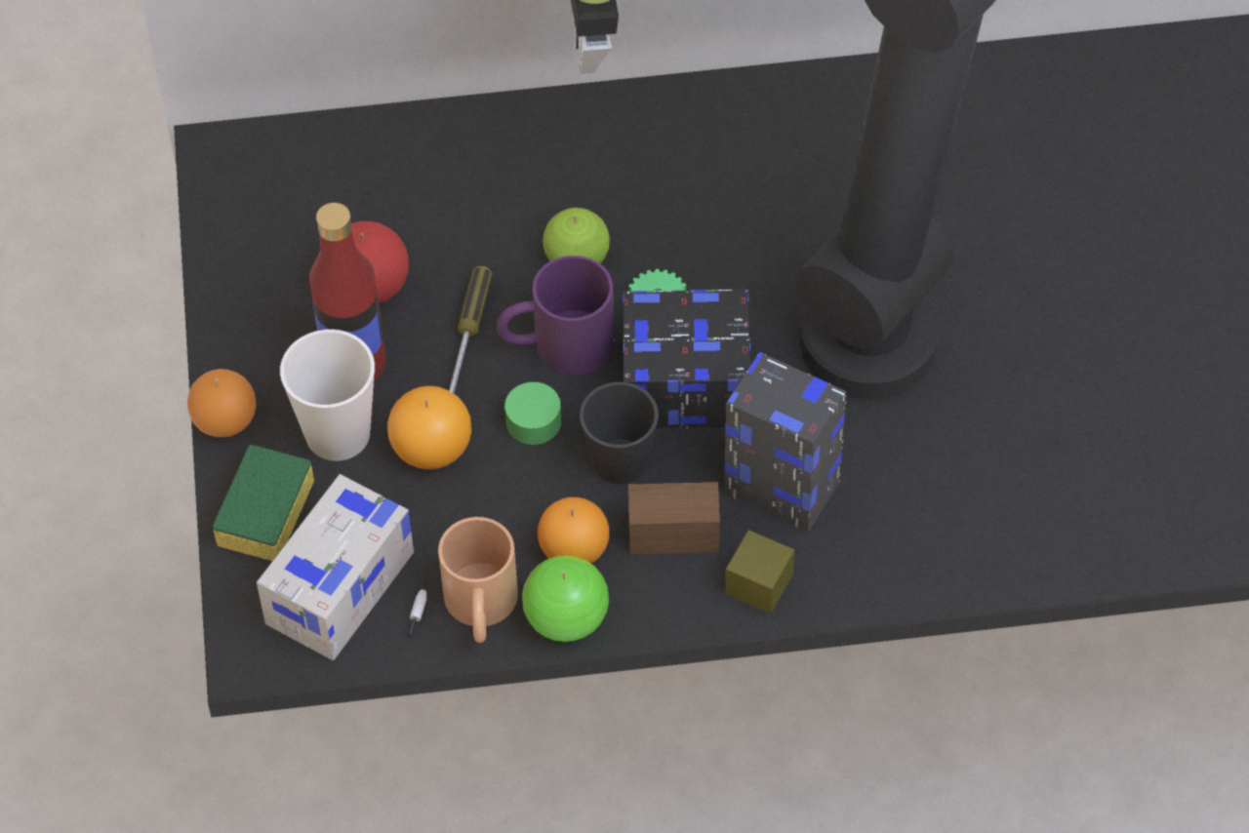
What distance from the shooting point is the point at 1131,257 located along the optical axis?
3.228 m

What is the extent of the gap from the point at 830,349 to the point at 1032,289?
22.2cm

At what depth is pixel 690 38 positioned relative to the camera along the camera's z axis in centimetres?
337.4

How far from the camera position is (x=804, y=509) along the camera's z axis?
9.951 ft

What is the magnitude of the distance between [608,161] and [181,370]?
1054 millimetres

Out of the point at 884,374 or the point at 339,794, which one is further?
the point at 339,794

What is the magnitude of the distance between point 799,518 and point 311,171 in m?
0.631

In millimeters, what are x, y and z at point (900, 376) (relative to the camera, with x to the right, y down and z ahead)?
(258, -38, 3118)

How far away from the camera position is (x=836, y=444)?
3.018 meters

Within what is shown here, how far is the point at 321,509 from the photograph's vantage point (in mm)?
2996

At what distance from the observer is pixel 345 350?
3076 mm

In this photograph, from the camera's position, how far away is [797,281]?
3.071 m

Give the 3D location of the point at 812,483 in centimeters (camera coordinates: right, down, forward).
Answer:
(16.9, 6.0, 299.6)

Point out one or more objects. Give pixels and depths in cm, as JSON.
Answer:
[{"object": "cylinder", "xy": [533, 413], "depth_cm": 310.6}, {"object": "mug", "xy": [568, 315], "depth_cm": 319.6}]

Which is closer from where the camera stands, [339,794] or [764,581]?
[764,581]

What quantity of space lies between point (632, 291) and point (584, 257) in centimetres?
5.6

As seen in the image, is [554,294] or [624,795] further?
[624,795]

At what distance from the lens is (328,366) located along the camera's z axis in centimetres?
309.6
